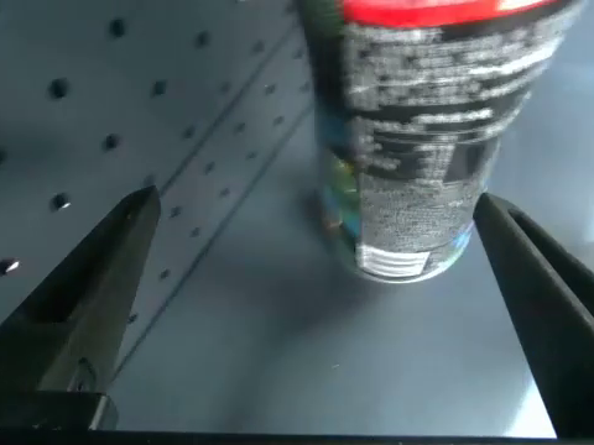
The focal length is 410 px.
How far is the surface at [293, 205] from me, looking through this camera? Give it in centimetres. A rough figure will do.
Looking through the camera, the surface at [293, 205] is about 22 cm away.
Between the surface at [182, 322] and the surface at [48, 32], which is at greater depth?
As for the surface at [182, 322] and the surface at [48, 32], the farther away is the surface at [182, 322].
How far does the camera sit from the surface at [290, 71]? Give it in centimetres. A rough figure will do.
Along the camera's viewing axis, the surface at [290, 71] is 20 cm out.
What depth does the camera see the surface at [284, 263] at? Give it in centimetres. A rough figure will do.
From where the picture was taken, the surface at [284, 263] is about 20 cm away.
